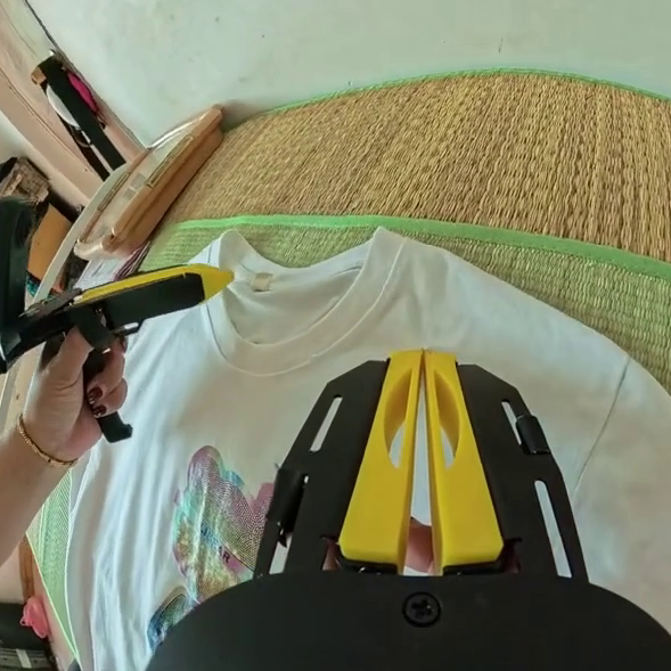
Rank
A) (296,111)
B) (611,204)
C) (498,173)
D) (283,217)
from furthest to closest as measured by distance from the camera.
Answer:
(296,111) > (283,217) > (498,173) > (611,204)

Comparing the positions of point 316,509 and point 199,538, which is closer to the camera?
point 316,509

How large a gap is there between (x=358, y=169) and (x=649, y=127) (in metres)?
0.284

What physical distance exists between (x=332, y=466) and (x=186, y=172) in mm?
613

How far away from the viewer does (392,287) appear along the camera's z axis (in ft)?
0.674

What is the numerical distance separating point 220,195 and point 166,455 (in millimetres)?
333

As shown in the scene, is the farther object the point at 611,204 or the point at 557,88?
the point at 557,88

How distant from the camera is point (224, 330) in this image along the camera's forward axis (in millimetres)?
274

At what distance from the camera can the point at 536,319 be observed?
0.145 metres

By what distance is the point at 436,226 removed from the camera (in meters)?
0.213

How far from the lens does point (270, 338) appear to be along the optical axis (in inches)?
9.61

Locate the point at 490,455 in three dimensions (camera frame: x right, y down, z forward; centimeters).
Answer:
(3.7, 3.0, 6.8)

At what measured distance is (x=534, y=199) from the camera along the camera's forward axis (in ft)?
0.605

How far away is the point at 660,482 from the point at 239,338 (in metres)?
0.295

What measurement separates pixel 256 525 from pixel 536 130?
377 mm

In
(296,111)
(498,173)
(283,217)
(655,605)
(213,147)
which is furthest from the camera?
(213,147)

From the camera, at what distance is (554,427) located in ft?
0.411

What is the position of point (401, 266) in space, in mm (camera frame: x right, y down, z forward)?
(42, -46, 205)

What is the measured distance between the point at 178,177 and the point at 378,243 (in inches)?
18.97

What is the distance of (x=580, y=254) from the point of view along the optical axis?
152 millimetres

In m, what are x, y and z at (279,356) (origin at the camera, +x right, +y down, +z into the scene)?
(-0.041, 0.014, 0.232)

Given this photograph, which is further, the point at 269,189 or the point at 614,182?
the point at 269,189

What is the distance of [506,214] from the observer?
192mm
